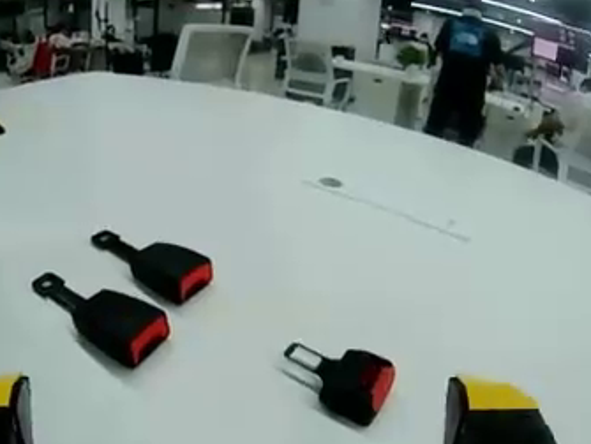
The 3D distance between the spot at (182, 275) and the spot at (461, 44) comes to 280 cm.
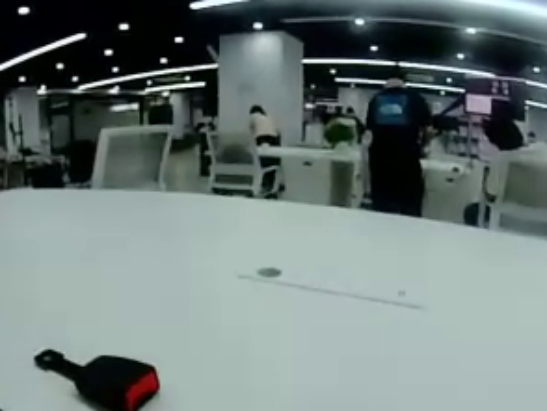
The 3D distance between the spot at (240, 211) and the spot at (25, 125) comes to 638 cm.
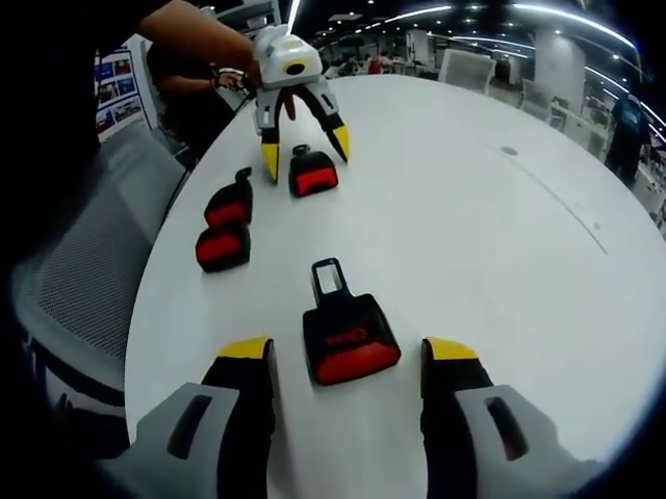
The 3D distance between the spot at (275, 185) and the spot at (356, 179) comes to 11 cm.
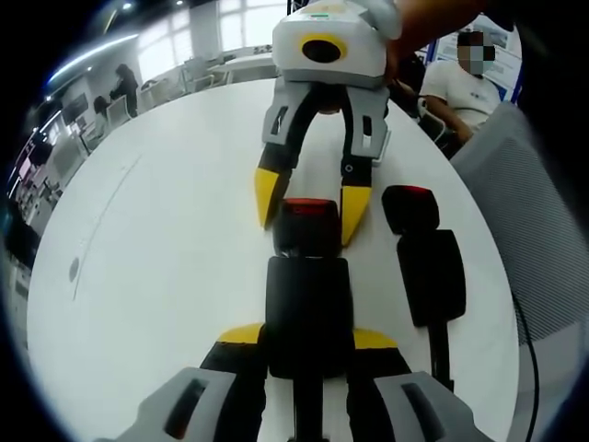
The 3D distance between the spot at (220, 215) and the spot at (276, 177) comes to 7 cm.
